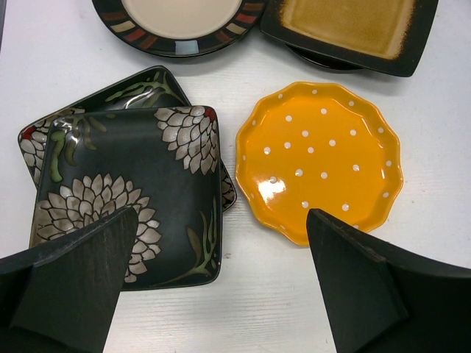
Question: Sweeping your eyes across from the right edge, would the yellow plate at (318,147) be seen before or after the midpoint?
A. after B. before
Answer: B

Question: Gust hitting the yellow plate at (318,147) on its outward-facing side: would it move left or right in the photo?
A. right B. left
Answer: B

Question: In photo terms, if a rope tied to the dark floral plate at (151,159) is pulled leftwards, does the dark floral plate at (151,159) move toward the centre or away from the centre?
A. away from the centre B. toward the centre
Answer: A

